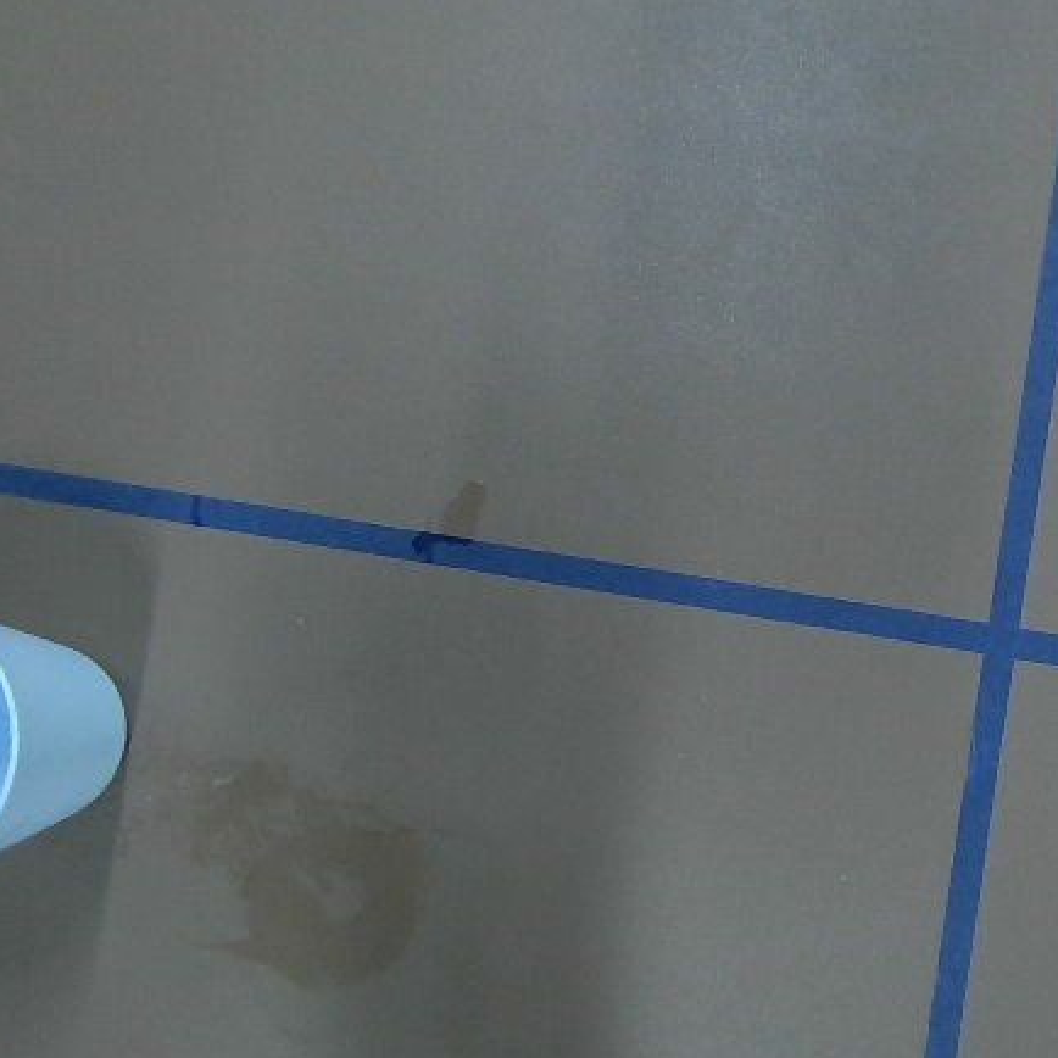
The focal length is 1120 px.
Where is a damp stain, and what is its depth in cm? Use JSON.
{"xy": [327, 873], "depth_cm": 36.2}
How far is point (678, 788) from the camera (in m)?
0.362
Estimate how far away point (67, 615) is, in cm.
37.1
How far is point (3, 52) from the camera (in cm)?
38.3
